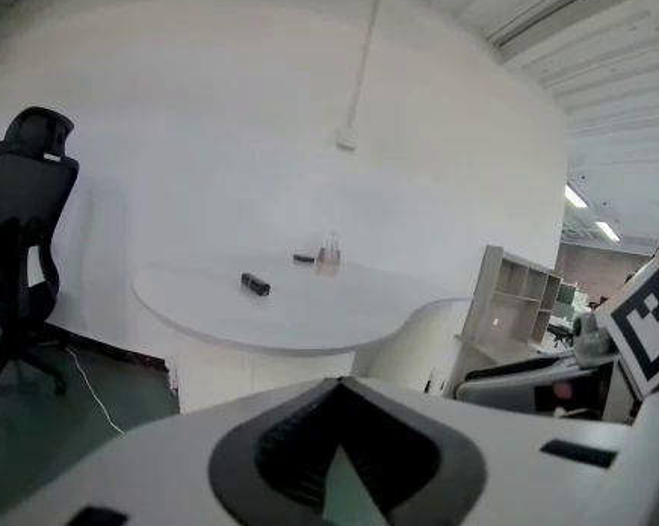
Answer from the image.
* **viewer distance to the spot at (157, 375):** 93.1 centimetres.
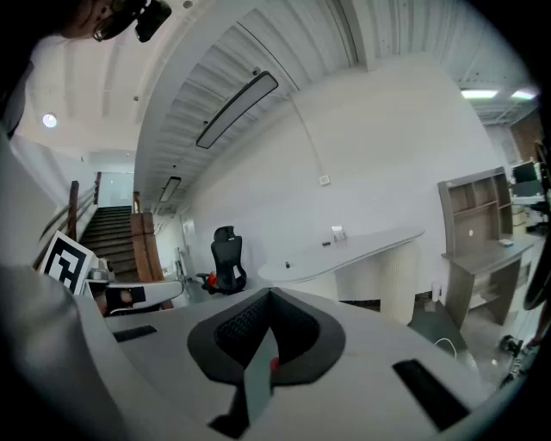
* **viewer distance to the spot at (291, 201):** 134.8 centimetres.
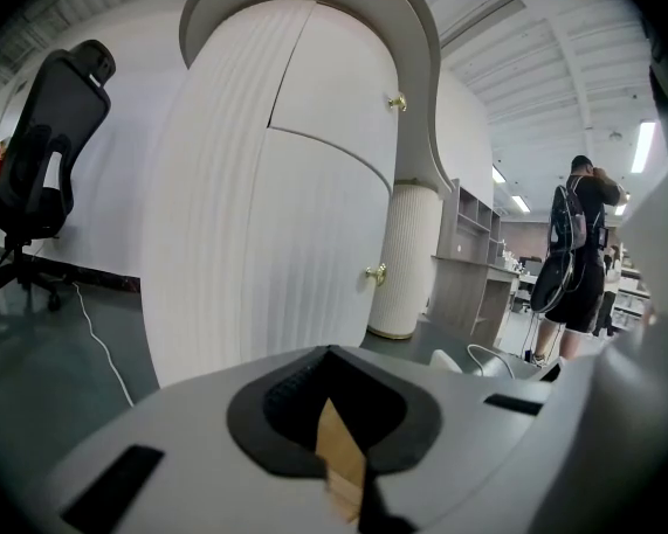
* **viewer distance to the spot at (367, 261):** 18.7 centimetres.
